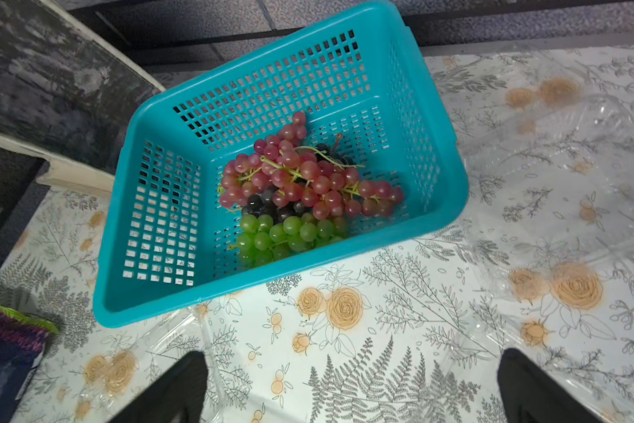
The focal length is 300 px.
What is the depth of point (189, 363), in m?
0.089
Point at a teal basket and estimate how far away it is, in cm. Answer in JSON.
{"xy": [346, 70], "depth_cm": 38.5}
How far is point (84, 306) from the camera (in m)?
0.420
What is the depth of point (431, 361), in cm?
27.5
